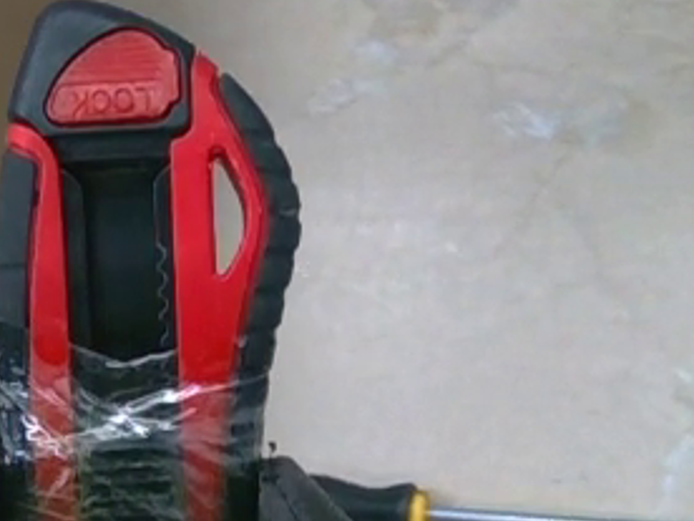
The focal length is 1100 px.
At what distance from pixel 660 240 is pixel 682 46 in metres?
0.072

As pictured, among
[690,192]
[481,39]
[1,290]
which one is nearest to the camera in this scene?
[1,290]

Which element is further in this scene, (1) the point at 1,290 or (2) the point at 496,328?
(2) the point at 496,328

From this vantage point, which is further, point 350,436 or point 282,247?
point 350,436

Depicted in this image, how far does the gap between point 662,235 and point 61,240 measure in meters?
0.295

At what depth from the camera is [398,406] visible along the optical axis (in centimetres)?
40.3

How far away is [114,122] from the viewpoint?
0.135 m

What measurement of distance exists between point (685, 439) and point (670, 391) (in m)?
0.016

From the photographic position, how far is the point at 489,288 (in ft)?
1.333

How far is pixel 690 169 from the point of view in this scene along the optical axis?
397 millimetres

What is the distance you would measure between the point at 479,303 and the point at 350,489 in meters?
0.081

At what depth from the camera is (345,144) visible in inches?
17.51

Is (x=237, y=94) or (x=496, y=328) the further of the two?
(x=496, y=328)

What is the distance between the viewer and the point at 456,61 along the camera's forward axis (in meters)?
0.440

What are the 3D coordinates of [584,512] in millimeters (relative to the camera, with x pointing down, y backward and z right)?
(82, -371, 75)

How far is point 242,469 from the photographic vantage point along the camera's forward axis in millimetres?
136

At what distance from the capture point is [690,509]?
1.186 ft

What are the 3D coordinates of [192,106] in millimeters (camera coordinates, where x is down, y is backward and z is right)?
(-19, -137, -20)

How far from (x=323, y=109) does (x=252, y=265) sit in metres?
0.323

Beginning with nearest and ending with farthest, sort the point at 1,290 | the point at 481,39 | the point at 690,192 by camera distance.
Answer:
the point at 1,290 → the point at 690,192 → the point at 481,39

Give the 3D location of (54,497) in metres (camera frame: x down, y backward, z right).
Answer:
(0.029, -0.130, -0.036)

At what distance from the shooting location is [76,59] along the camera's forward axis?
13.6cm

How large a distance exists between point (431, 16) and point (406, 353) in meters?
0.138
